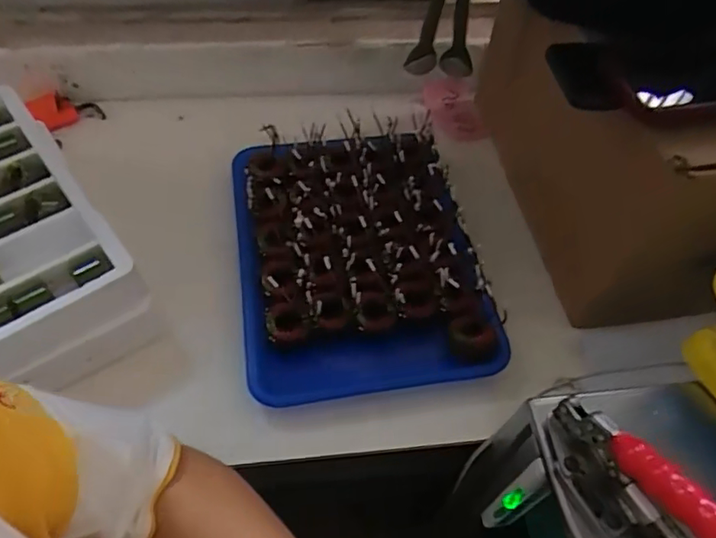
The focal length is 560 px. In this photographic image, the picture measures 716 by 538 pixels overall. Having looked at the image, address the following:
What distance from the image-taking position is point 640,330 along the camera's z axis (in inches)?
22.58

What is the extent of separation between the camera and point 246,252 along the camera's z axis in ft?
2.008

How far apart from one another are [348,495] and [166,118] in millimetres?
636

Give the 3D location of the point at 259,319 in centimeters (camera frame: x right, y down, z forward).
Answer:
(-9.6, 4.9, 54.6)

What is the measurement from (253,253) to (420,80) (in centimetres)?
35.5

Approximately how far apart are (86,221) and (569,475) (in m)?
0.452

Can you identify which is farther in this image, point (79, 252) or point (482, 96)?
point (482, 96)

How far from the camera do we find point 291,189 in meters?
0.644

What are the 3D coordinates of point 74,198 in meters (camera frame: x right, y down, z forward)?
(-0.268, -0.067, 0.530)

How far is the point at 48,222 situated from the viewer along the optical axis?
0.516 m

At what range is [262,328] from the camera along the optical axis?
0.536m

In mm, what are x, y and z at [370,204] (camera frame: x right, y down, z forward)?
(13, -67, 578)

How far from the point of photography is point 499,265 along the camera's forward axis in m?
0.665

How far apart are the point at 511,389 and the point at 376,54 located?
48.4cm

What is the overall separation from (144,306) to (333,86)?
43.7cm

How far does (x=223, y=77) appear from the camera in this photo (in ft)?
2.469

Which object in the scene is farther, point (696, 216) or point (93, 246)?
point (93, 246)

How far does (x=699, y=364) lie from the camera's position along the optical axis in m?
0.431

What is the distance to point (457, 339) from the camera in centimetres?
52.3

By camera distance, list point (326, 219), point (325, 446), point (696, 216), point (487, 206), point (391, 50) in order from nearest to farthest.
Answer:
point (696, 216), point (325, 446), point (326, 219), point (487, 206), point (391, 50)

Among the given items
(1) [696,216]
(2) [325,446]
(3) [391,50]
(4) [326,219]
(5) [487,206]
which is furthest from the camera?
(3) [391,50]

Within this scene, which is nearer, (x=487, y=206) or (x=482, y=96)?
(x=487, y=206)

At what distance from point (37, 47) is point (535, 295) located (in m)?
0.674
